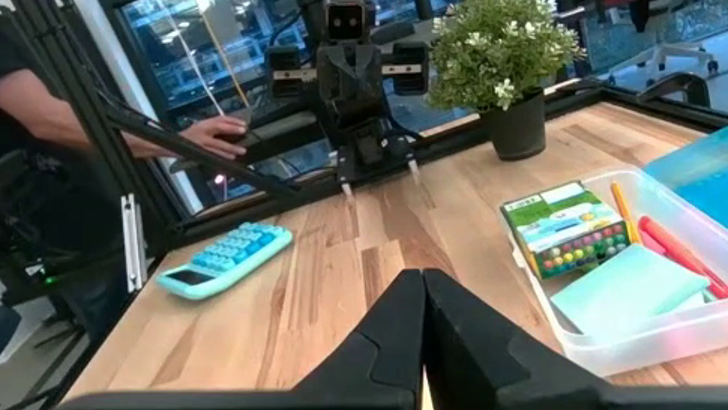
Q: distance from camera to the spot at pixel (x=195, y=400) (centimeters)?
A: About 4 centimeters.
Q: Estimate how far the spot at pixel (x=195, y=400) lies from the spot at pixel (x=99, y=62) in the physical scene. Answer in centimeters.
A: About 354 centimeters apart.
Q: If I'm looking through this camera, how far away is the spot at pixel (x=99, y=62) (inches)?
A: About 120 inches from the camera.
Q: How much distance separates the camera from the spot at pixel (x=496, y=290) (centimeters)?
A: Around 40 centimeters.
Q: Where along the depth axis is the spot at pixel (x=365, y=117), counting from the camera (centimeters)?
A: Roughly 74 centimeters from the viewpoint.
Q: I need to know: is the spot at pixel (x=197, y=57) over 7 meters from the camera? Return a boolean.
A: False
